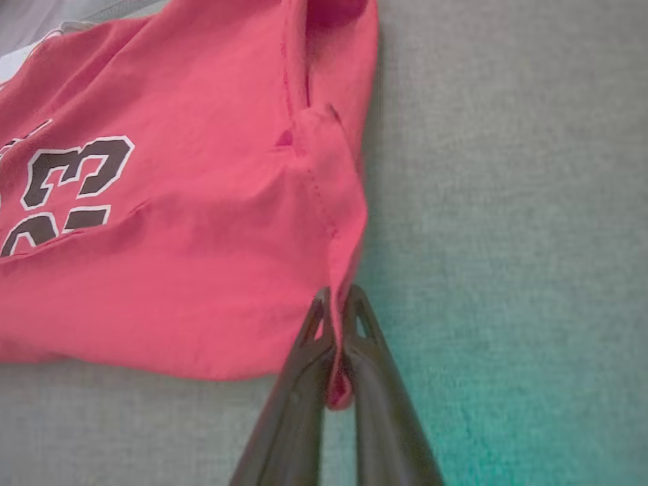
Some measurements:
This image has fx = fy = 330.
**Question:** The spot at [501, 383] closer than 5 cm to the lens?
**Answer:** no

**Question:** Next, the distance between the spot at [543, 352] and the spot at [459, 362].
**Answer:** 2.7 cm

**Question:** Please compare the spot at [433, 396] and the spot at [26, 159] and say which is nearer to the camera.
**Answer:** the spot at [433, 396]

